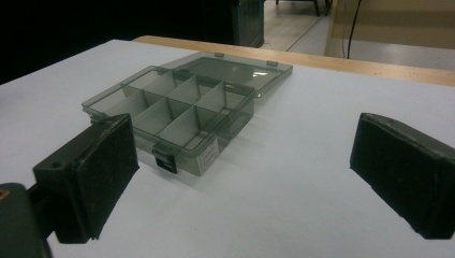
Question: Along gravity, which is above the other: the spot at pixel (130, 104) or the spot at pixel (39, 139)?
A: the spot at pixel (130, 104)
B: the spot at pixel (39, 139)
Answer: A

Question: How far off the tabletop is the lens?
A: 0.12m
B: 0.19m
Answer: B

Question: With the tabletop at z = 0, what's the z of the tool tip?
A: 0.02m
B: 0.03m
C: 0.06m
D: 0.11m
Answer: D

